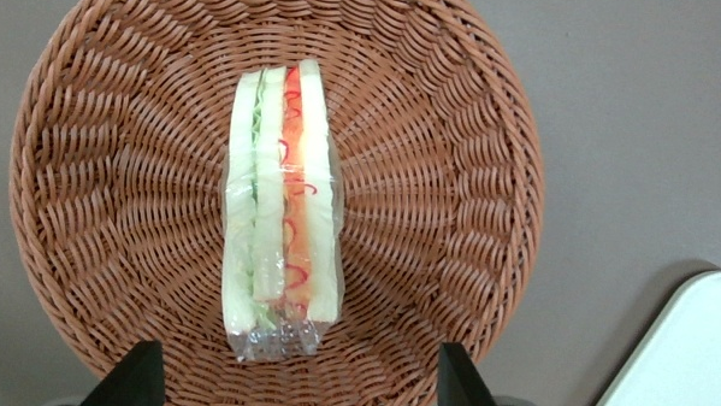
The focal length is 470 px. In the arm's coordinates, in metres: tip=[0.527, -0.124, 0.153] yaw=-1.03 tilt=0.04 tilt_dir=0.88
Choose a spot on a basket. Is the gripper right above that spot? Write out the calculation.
Basket: pixel (120, 140)
Spot straight below the gripper: (309, 322)
Offset right in the picture ≈ -0.125 m
Offset up in the picture ≈ 0.074 m
Picture right, in the arm's axes = (cos(yaw), sin(yaw)) = (cos(-1.03), sin(-1.03)) = (0.515, -0.857)
Picture up, in the arm's axes = (-sin(yaw), cos(yaw)) = (0.857, 0.515)
Move = offset right × picture right + offset up × picture up = -0.125 × (0.515, -0.857) + 0.074 × (0.857, 0.515) = (-0.001, 0.145) m
Target = tip + move = (0.527, -0.124) + (-0.001, 0.145) = (0.526, 0.021) m
Distance to move = √((-0.001)² + 0.145²) = 0.145 m
Lined up (within 0.02 m)? 0.145 ≥ 0.02, so no
